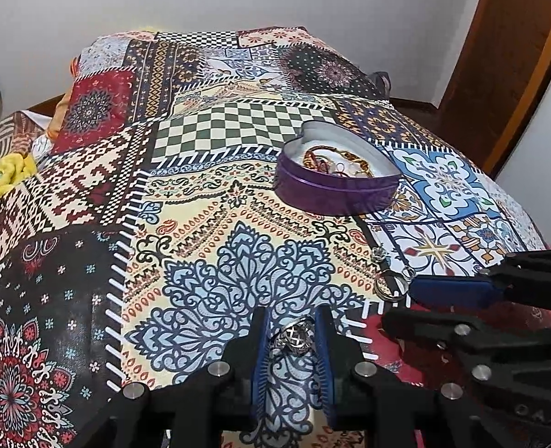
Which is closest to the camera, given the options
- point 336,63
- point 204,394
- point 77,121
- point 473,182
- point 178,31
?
point 204,394

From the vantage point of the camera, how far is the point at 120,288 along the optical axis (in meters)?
0.147

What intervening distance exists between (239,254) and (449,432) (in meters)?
0.152

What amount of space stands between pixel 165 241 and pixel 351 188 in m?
0.134

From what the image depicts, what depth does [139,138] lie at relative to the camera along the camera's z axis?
265 millimetres

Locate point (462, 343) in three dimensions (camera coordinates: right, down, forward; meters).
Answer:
(0.076, 0.048, 0.089)

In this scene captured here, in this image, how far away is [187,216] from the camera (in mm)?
200

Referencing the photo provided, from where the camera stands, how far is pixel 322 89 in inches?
24.13

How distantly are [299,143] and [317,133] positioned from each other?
3.7 cm

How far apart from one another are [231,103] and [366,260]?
0.240 meters

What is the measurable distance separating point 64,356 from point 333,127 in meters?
0.280

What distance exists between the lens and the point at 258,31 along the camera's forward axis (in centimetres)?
71.7

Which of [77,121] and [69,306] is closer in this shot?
[69,306]

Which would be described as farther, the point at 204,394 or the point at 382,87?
the point at 382,87

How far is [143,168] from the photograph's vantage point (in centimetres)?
23.6

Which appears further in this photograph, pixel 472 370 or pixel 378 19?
pixel 378 19

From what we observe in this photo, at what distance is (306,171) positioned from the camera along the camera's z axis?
189 millimetres

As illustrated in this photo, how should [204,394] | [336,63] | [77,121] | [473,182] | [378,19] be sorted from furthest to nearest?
[378,19] > [336,63] > [77,121] > [473,182] > [204,394]

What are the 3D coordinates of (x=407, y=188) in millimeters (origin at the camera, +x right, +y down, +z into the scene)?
(130, -37, 256)

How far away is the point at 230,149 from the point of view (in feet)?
0.830

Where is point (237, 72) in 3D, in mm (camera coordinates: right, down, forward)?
(-88, -335, 556)

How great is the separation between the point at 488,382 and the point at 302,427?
86 mm

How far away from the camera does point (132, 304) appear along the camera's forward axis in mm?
143
